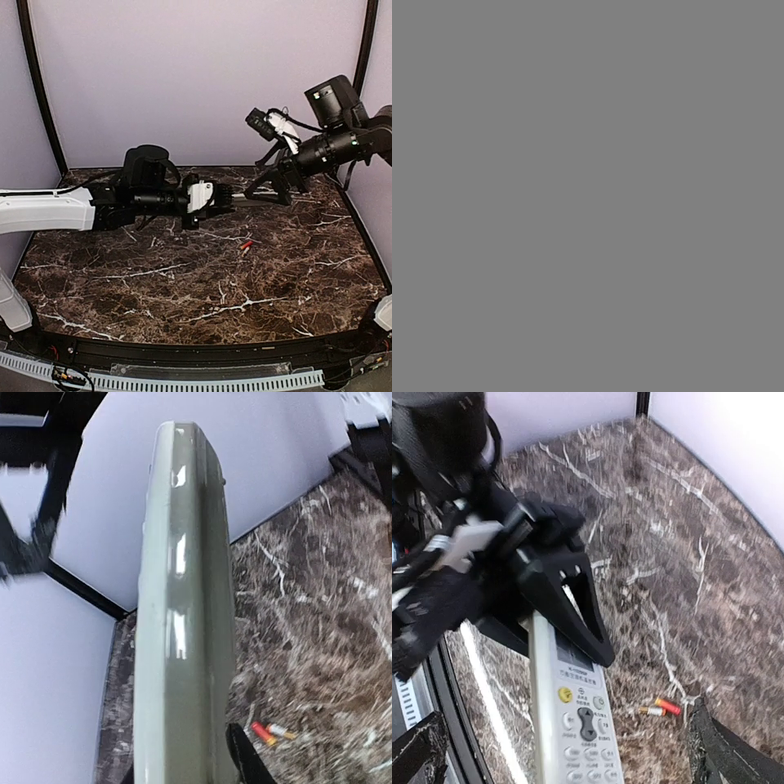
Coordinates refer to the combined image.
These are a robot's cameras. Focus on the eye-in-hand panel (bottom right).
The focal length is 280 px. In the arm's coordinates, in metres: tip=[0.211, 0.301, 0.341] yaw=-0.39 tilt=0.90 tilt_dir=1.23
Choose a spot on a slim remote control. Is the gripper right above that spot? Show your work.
Slim remote control: pixel (575, 720)
Going straight down, the gripper lands at: (570, 727)
Error right in the picture ≈ 0.002 m
Error up in the picture ≈ 0.003 m
Picture right, in the arm's axes = (cos(yaw), sin(yaw)) = (cos(-0.39), sin(-0.39)) = (0.925, -0.380)
Picture up, in the arm's axes = (-sin(yaw), cos(yaw)) = (0.380, 0.925)
Move = error right × picture right + error up × picture up = 0.002 × (0.925, -0.380) + 0.003 × (0.380, 0.925) = (0.003, 0.002) m
Target = tip + move = (0.211, 0.301) + (0.003, 0.002) = (0.214, 0.303) m
Distance to move = √(0.003² + 0.002²) = 0.004 m
Lined up (within 0.02 m)? 0.004 < 0.02, so yes
